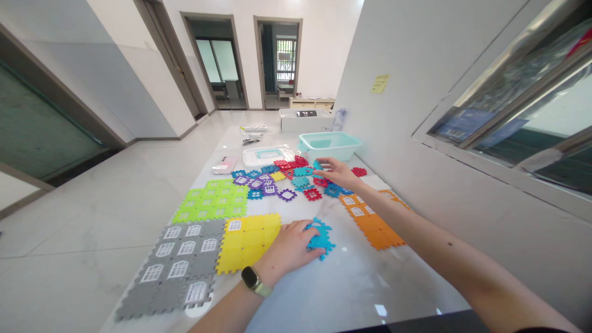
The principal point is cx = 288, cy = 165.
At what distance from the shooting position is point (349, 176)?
36.1 centimetres

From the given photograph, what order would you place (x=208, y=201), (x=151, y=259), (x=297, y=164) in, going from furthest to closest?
1. (x=297, y=164)
2. (x=208, y=201)
3. (x=151, y=259)

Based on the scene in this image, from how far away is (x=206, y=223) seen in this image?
0.39 meters

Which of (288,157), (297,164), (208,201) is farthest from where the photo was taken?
(288,157)

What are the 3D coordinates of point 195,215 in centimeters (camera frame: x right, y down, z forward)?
(-26.6, 18.9, 41.1)

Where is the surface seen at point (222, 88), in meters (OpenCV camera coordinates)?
(-2.355, -3.653, 5.121)

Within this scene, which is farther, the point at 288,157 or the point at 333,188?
the point at 288,157

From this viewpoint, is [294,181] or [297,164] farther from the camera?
[297,164]

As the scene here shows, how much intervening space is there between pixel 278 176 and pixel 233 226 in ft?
0.84

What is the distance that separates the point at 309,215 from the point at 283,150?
426 millimetres

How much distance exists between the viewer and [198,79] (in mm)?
2812

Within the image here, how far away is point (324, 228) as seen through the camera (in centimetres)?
37.8

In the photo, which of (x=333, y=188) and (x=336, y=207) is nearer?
(x=336, y=207)

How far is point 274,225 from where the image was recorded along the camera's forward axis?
0.38 m

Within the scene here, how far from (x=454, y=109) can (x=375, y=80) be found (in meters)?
0.33

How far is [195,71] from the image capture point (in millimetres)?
2682

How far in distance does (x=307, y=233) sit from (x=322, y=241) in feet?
0.23

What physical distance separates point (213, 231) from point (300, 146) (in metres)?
0.50

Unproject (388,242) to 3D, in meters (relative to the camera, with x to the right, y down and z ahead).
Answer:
(0.245, 0.248, 0.351)

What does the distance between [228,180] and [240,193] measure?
0.10m

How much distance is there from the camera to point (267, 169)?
586mm

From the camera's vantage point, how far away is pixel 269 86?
6.24 meters

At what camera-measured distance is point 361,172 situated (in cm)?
59.5
